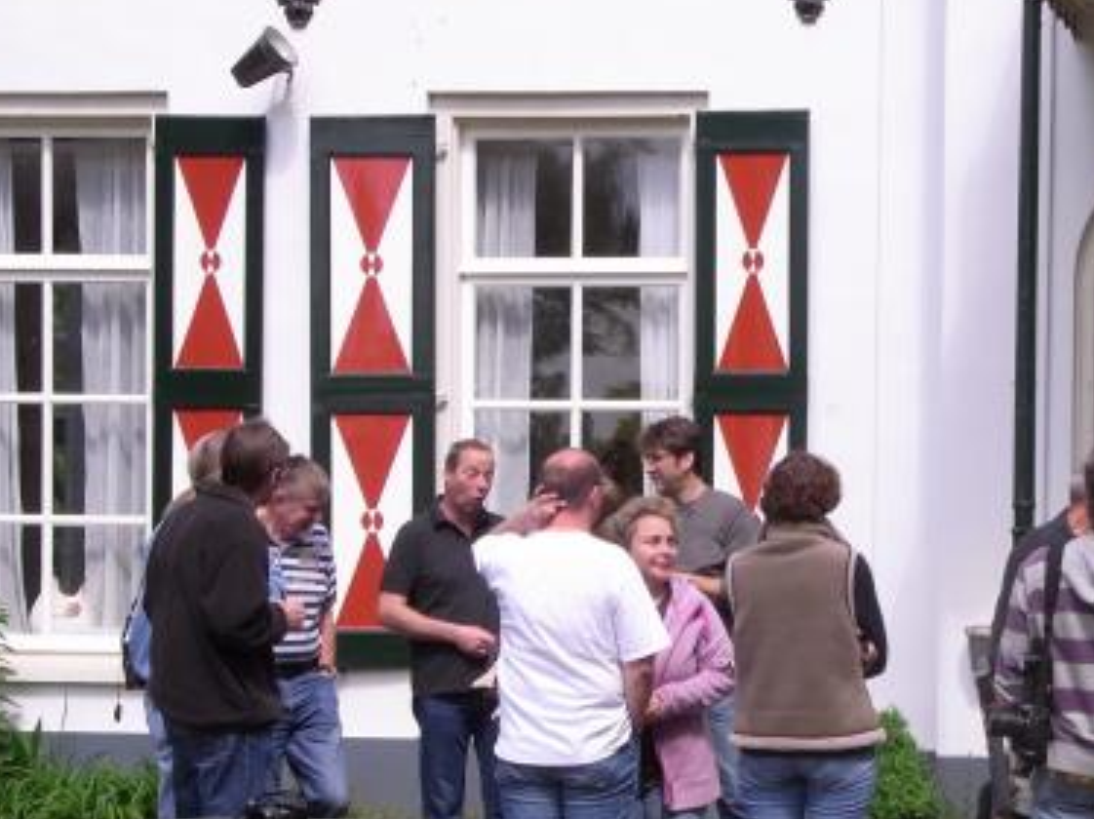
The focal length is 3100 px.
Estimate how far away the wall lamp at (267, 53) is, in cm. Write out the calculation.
Opposite edges: (286, 34), (237, 86)
Actual size ≈ 29.4 cm
Size in pixels = sqrt((286 - 237)^2 + (86 - 34)^2) = 71 px
Depth = focal length * actual size / size in pixels = 3100 * 29.4 / 71 = 1283.7 cm
